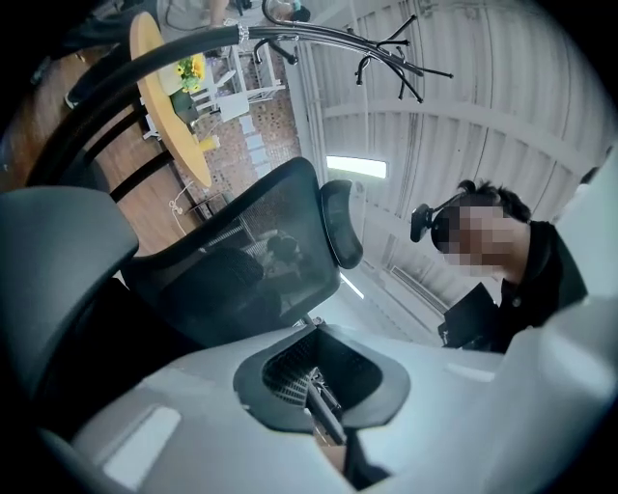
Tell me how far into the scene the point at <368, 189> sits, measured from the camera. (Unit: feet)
7.0 ft.
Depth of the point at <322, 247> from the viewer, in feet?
1.6 ft.
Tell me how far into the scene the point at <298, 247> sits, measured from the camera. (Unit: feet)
1.4 ft.
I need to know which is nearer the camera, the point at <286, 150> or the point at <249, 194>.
The point at <249, 194>.
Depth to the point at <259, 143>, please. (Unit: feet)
6.5 ft.
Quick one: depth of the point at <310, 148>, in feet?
7.6 ft.
